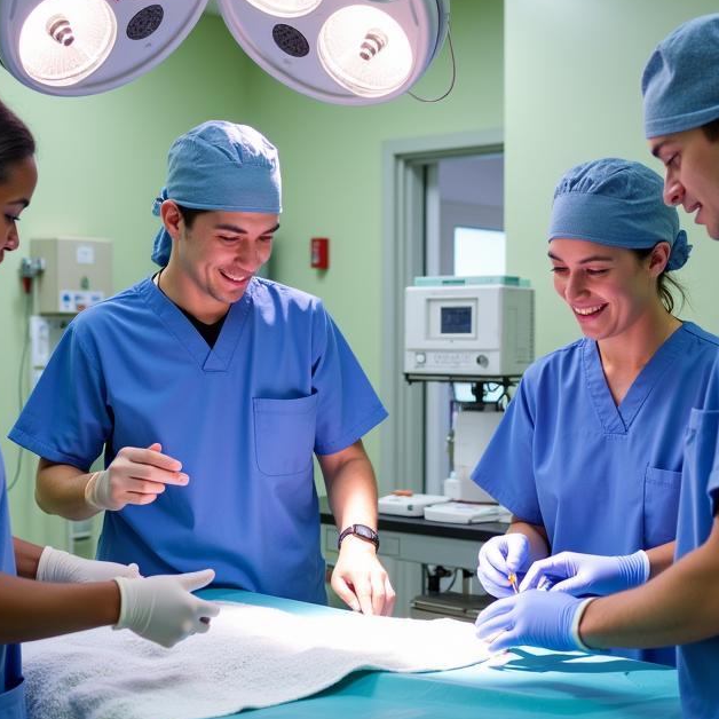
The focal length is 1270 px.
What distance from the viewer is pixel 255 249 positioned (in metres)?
2.16

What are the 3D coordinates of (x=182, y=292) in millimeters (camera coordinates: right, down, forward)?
(-305, -115, 2213)

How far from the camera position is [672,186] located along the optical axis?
1.48m

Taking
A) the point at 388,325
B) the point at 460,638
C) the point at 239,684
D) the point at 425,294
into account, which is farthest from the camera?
the point at 388,325

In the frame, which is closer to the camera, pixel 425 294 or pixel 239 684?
pixel 239 684

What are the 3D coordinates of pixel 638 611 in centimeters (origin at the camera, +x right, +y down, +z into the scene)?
(29, 26, 131)

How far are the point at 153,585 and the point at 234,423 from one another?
0.71 metres

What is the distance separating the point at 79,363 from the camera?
2.15 meters

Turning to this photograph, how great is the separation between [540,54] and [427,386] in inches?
63.4

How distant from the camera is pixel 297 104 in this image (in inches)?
205

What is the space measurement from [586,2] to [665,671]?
8.41ft

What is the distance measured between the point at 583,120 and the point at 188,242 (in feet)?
6.34

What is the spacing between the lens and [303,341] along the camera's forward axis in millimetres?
2287

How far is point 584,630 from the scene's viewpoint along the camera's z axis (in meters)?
1.44

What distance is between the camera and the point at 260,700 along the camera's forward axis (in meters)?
1.47

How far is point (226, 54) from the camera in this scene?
5.19 metres

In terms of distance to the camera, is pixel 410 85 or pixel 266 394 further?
pixel 266 394

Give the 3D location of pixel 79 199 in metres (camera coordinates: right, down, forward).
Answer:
(-1.02, -0.58, 4.67)

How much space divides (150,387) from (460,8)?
3.03 metres

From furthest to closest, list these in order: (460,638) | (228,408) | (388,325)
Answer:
1. (388,325)
2. (228,408)
3. (460,638)

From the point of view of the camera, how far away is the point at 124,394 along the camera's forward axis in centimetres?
213

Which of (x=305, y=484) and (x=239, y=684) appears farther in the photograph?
(x=305, y=484)

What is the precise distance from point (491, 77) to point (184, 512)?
9.69 ft
